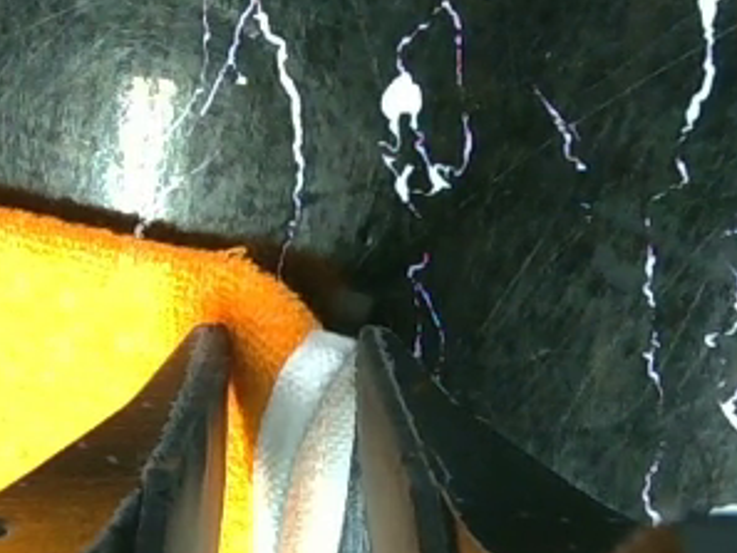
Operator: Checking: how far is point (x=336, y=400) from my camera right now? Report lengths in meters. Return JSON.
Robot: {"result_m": 0.146}
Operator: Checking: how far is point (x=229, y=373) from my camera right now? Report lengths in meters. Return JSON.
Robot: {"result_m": 0.145}
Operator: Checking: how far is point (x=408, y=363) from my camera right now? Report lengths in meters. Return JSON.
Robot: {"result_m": 0.128}
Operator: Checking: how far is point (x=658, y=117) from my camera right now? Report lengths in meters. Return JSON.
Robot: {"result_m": 0.138}
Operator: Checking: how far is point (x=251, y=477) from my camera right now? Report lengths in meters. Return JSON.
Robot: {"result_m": 0.152}
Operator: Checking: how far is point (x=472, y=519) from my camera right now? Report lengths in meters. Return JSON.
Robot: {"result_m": 0.078}
